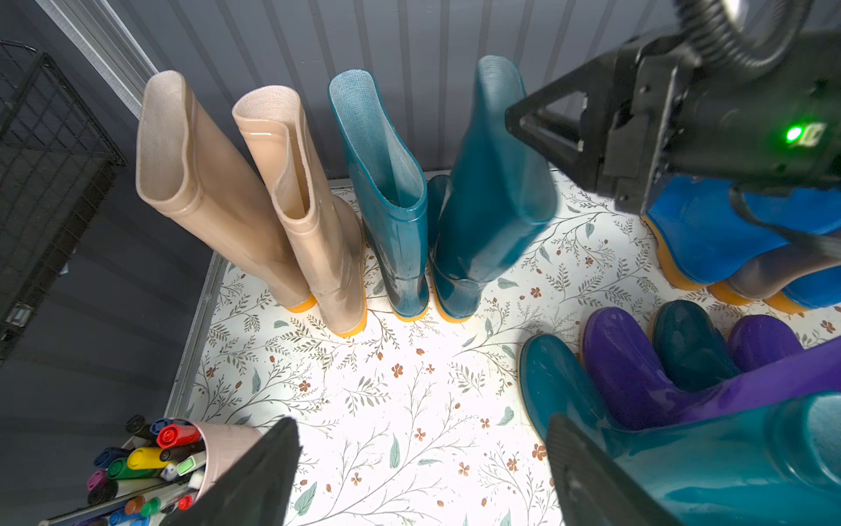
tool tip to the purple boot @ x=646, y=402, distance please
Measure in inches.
Something like 13.1 in.
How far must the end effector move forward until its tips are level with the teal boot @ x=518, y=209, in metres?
Close to 0.139 m.
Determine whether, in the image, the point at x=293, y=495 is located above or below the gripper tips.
The point at x=293, y=495 appears below the gripper tips in the image.
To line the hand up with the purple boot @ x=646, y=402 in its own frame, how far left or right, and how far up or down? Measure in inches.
Move the gripper 9.4 in to the right and 6.9 in down.
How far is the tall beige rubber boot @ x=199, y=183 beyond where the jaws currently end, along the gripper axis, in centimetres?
Roughly 16.9 cm ahead of the tips.
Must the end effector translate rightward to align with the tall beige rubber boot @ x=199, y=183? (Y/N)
N
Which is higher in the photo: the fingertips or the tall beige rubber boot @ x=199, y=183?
The tall beige rubber boot @ x=199, y=183 is higher in the photo.
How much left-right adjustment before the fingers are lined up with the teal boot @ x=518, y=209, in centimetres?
Probably 6.9 cm to the right.
